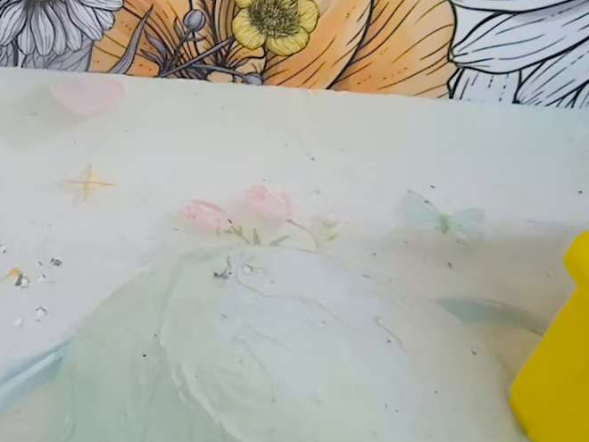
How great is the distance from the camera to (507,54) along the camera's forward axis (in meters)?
0.483

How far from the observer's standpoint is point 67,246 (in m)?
0.293

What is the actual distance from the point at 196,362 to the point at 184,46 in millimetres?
260

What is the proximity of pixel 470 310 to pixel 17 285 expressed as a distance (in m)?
0.215

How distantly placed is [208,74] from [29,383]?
289 mm

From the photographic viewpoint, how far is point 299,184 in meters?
0.371

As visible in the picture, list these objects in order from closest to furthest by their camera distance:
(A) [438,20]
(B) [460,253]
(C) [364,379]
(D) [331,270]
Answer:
(C) [364,379], (D) [331,270], (B) [460,253], (A) [438,20]

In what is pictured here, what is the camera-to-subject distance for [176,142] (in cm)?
37.6

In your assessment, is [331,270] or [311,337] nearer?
[311,337]

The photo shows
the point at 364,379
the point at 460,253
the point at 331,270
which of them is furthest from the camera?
the point at 460,253

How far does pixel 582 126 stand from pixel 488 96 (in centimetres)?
6.1

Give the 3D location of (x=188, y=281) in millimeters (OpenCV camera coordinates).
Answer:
(-53, 28, 294)

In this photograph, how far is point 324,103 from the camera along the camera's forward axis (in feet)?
1.456

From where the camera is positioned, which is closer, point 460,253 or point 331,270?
point 331,270

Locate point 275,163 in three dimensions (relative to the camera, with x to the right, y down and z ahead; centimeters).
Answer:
(-1.5, -3.3, 38.2)

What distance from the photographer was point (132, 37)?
433 mm

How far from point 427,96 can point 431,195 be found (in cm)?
13.3

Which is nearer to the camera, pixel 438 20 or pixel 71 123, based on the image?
pixel 71 123

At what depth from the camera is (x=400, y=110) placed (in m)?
0.451

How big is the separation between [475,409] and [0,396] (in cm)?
19.3

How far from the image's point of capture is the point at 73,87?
39.7 centimetres

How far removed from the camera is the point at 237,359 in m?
0.267

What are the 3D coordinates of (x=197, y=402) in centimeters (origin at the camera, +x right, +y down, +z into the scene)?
(-4.1, 6.9, 24.6)
